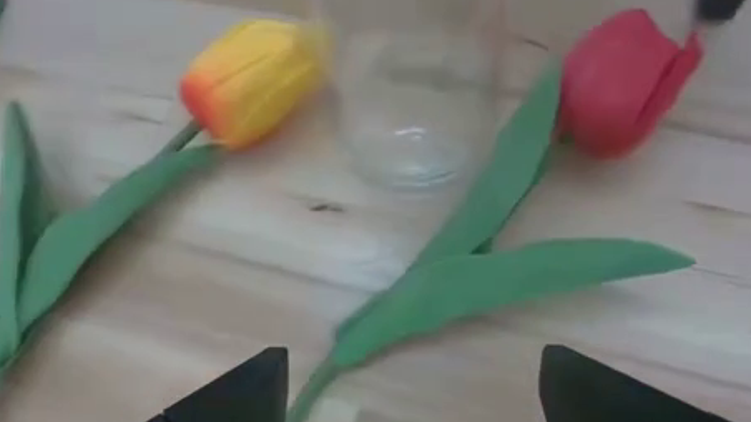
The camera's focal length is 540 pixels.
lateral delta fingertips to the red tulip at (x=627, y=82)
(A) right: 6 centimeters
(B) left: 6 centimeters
(A)

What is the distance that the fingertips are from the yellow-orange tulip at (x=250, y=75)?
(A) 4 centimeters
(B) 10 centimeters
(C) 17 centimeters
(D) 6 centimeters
(B)

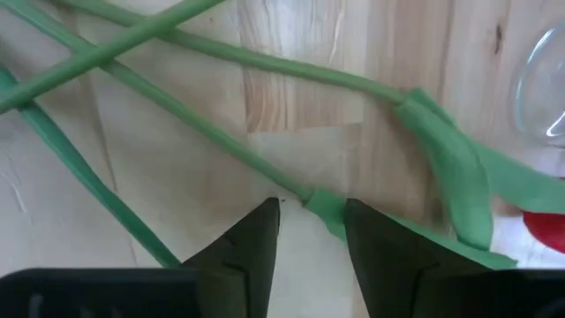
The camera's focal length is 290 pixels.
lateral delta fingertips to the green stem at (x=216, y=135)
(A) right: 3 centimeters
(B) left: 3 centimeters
(B)

